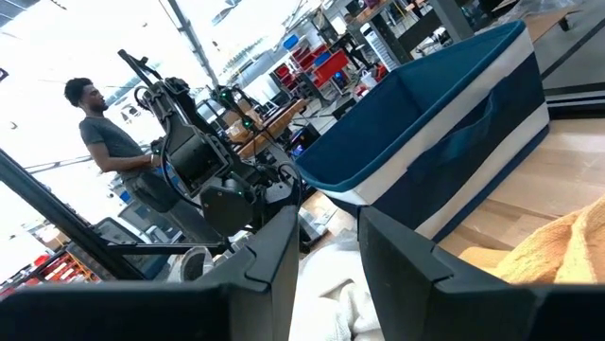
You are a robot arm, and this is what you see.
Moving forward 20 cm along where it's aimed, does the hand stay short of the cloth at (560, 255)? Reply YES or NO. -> NO
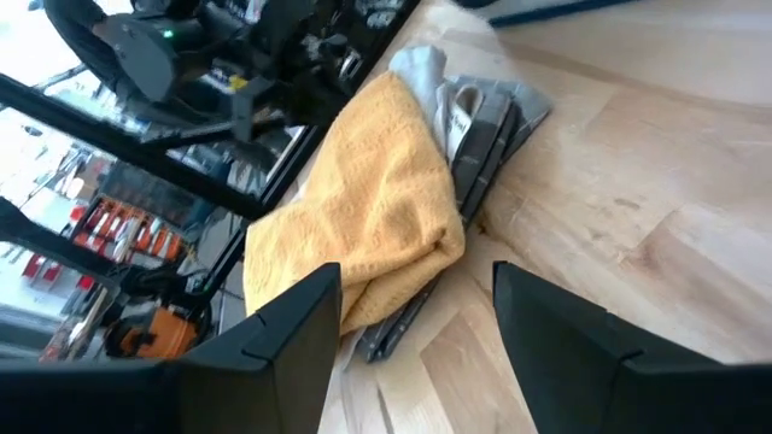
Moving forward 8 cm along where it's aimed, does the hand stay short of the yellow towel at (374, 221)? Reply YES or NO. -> YES
